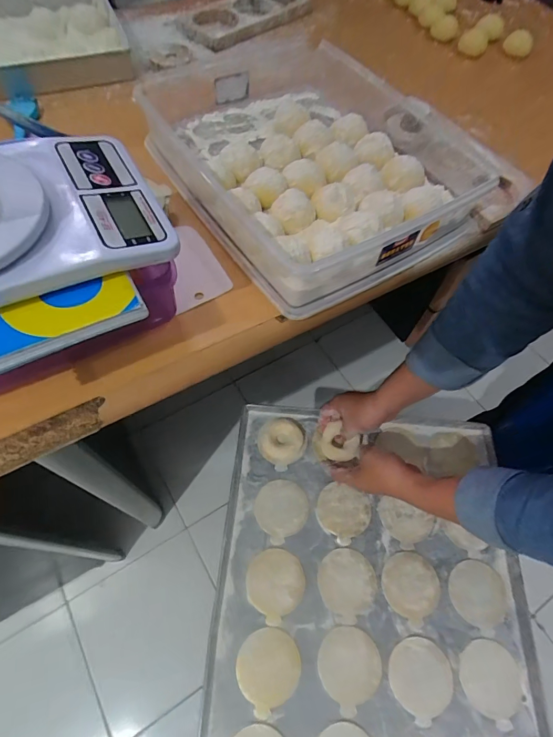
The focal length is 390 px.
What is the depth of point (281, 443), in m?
0.60
